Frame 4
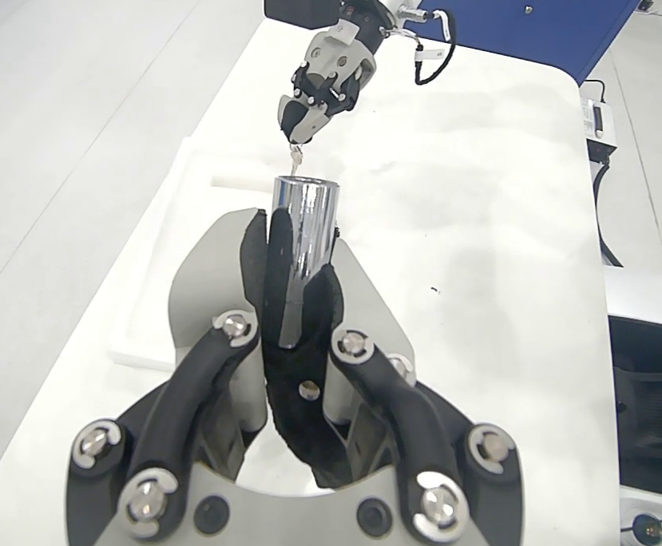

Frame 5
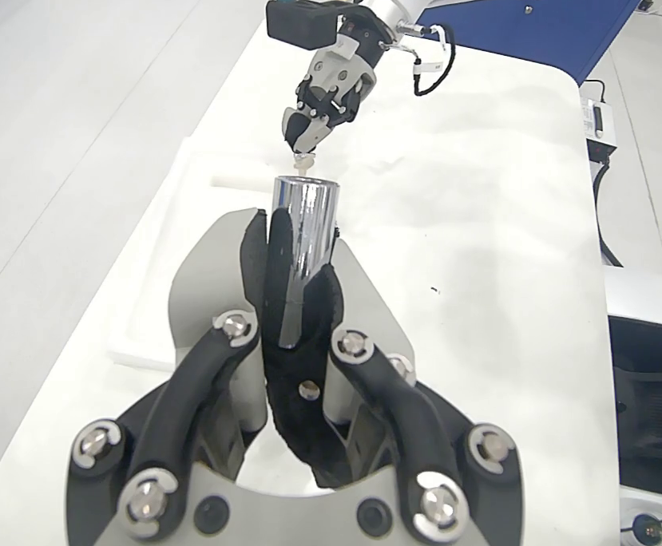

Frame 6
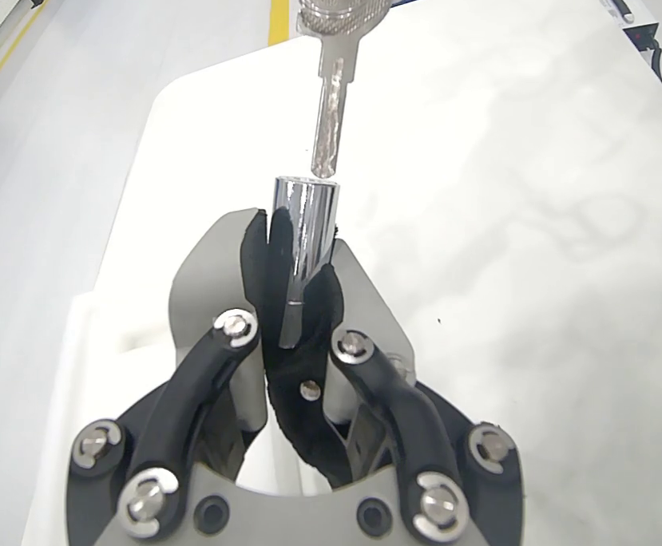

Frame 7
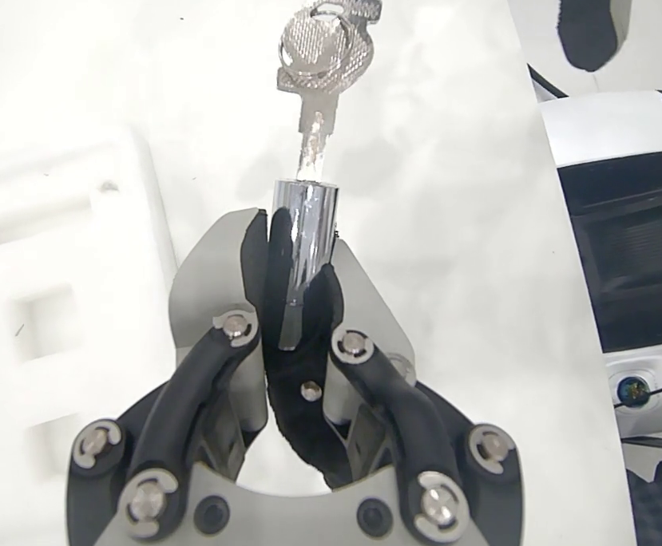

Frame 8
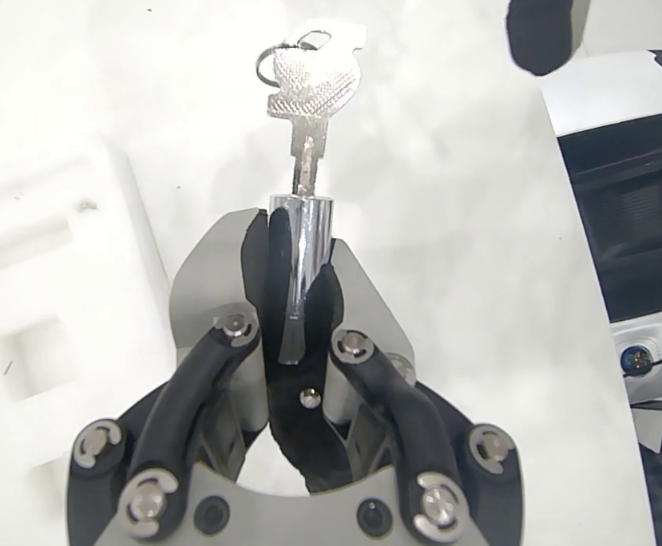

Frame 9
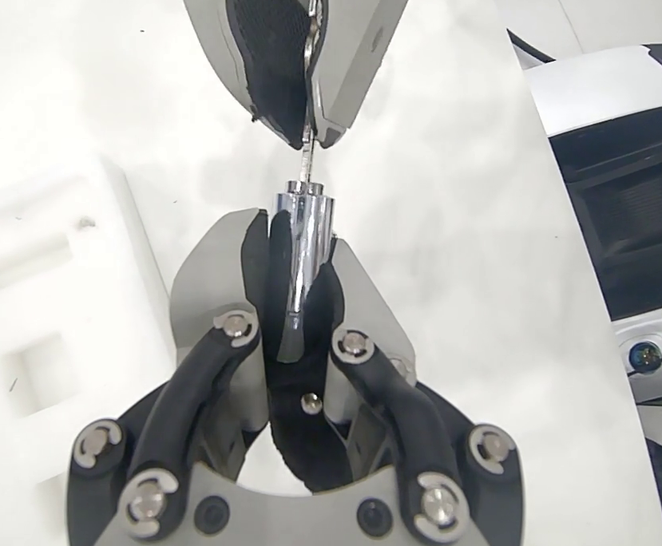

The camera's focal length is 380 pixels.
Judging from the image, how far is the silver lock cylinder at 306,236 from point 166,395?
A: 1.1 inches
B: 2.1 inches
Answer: B: 2.1 inches
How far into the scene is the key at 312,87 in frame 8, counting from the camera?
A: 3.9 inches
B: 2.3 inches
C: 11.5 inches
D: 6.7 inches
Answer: A: 3.9 inches
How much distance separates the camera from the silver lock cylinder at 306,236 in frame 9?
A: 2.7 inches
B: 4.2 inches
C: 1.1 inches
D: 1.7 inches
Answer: B: 4.2 inches
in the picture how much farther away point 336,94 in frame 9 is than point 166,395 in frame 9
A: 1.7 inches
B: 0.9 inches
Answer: B: 0.9 inches
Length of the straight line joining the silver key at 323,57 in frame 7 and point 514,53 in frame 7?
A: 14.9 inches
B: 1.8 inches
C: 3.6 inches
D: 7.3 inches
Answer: A: 14.9 inches
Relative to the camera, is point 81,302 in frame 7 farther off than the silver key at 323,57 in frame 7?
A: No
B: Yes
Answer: B: Yes
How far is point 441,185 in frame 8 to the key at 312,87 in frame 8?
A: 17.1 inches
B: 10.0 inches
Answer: B: 10.0 inches
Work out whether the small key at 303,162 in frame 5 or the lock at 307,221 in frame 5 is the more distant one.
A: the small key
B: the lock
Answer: A: the small key
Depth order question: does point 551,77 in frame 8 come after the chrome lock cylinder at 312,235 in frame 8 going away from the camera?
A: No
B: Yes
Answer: B: Yes
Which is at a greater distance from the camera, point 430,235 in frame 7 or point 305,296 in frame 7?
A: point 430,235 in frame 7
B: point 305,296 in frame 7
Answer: A: point 430,235 in frame 7
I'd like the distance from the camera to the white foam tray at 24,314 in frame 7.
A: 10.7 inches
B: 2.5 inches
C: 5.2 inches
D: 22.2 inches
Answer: A: 10.7 inches
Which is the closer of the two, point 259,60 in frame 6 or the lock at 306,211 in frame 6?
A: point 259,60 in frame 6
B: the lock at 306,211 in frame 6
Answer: B: the lock at 306,211 in frame 6
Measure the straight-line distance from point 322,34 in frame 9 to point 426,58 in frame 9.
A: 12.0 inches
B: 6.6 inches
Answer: A: 12.0 inches
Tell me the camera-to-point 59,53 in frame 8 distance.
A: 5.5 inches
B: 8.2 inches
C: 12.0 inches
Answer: C: 12.0 inches
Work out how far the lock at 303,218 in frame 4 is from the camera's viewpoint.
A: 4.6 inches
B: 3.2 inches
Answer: A: 4.6 inches
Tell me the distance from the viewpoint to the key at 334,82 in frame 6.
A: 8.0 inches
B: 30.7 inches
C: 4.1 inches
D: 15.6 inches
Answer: C: 4.1 inches
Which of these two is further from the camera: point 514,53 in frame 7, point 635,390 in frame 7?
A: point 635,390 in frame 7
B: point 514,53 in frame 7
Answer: A: point 635,390 in frame 7
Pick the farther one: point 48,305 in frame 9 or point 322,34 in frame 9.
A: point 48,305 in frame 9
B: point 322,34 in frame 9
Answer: A: point 48,305 in frame 9
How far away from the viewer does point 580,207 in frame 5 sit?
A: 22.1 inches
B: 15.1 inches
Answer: A: 22.1 inches
